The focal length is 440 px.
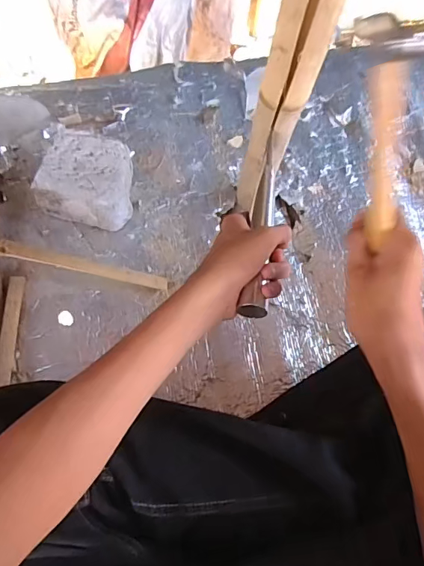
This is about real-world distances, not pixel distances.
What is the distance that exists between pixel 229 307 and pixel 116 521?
0.21 meters

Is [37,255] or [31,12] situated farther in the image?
[31,12]

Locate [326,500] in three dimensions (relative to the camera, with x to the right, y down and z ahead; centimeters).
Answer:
(10.6, 20.2, 40.8)

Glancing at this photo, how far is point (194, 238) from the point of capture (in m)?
0.69

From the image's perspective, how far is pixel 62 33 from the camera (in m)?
1.27

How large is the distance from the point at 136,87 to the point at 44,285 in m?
0.41

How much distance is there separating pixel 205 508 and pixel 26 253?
1.365 ft

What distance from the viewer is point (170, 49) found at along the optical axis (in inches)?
49.25

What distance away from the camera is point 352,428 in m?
0.46

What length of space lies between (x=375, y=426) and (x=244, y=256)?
225 millimetres

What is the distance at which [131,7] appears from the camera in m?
1.16

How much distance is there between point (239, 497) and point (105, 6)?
4.169 feet

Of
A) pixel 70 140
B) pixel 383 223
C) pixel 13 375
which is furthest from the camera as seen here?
pixel 70 140

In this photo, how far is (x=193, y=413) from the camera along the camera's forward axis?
435 millimetres

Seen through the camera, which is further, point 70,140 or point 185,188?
point 185,188

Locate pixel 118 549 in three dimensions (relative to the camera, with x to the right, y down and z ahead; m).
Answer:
(-0.079, 0.225, 0.372)

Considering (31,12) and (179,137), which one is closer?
(179,137)

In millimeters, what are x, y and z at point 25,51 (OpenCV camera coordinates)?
(-643, -797, 1536)

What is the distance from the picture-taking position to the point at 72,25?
49.87 inches

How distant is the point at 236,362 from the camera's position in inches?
24.04

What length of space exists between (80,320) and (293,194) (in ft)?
1.26

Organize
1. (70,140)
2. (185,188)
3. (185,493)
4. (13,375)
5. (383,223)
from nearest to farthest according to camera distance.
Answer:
(383,223) < (185,493) < (13,375) < (70,140) < (185,188)

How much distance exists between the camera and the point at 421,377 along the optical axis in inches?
14.34
